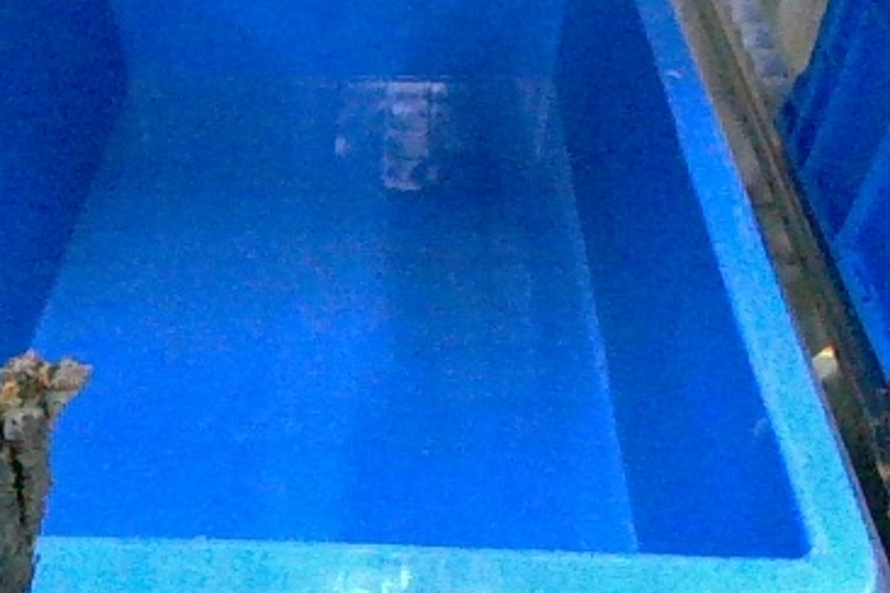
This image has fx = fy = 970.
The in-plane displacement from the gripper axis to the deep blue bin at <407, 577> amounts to 0.2 centimetres to the left and 14.1 centimetres down.
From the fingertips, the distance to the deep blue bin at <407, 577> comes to 16.5 centimetres.
